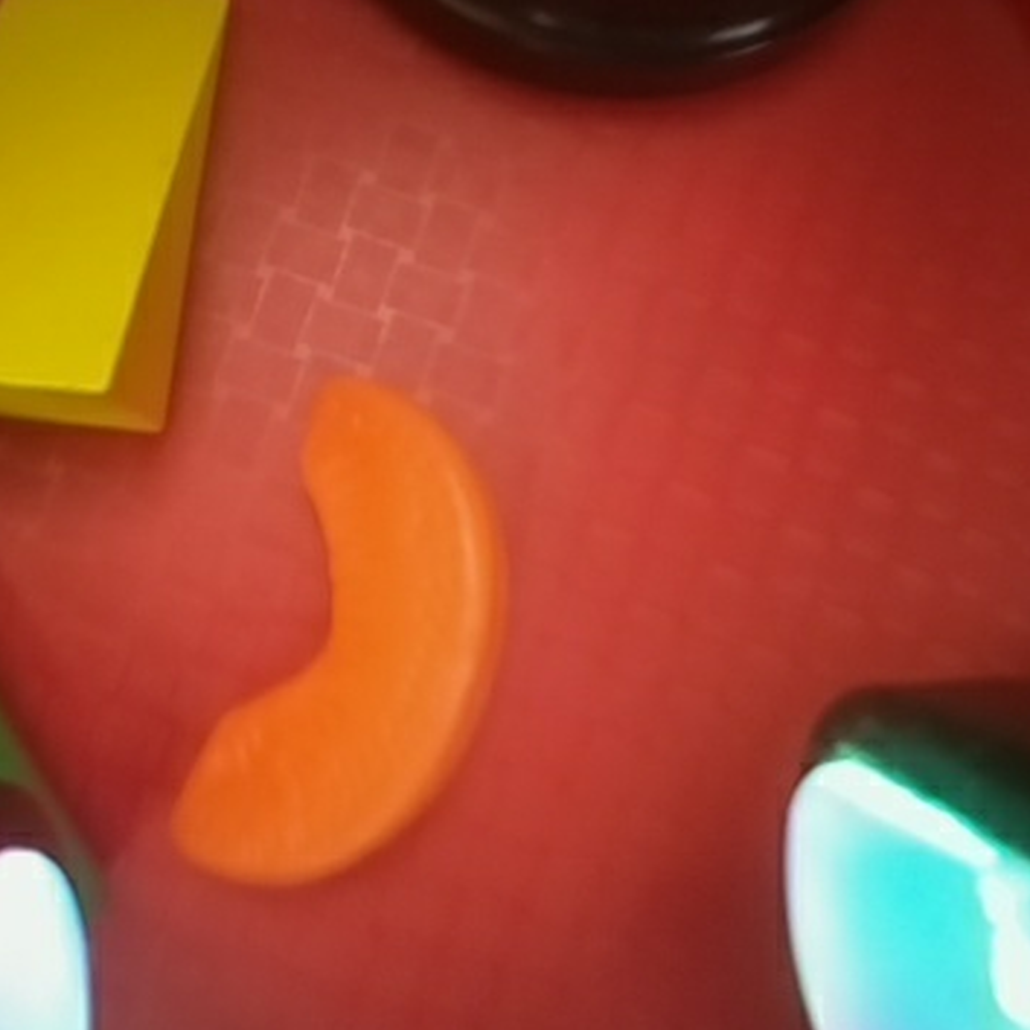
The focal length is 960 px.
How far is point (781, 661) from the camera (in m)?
0.126
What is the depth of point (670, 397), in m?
0.128
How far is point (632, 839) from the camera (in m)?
0.122
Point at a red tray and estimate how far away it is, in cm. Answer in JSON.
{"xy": [926, 350], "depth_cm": 13.2}
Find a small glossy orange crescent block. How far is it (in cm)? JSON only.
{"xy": [312, 772], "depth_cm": 11.0}
